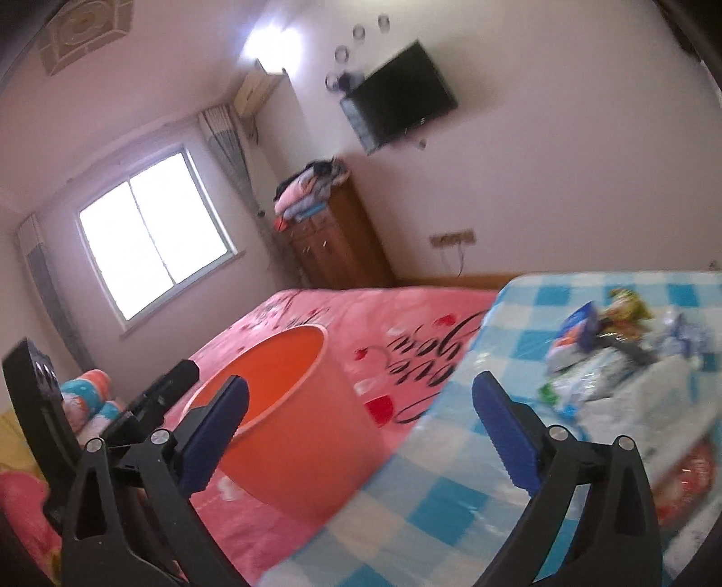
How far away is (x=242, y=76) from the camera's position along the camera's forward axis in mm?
1773

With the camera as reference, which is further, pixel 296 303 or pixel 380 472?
pixel 296 303

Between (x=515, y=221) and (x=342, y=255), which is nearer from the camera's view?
(x=515, y=221)

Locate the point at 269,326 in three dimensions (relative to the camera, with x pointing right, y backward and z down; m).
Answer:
(-0.437, -1.233, 0.129)

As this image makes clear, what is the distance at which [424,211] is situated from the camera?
1.71 meters

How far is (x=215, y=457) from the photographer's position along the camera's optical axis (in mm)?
77

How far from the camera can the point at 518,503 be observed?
6.17 inches

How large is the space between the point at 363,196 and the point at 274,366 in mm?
1847

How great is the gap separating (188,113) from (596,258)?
3.47 m

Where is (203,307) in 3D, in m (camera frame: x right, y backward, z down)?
(-1.528, -2.346, 0.086)

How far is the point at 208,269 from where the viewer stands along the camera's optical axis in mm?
2384

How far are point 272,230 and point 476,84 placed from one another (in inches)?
88.80

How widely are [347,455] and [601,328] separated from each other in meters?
0.30

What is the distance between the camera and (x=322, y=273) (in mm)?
2476

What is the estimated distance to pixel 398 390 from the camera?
0.52m

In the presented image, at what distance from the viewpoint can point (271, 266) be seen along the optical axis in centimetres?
275.6

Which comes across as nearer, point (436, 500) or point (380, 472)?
point (436, 500)

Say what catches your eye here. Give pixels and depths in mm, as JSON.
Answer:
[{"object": "checkered cloth", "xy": [451, 496], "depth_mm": 196}]
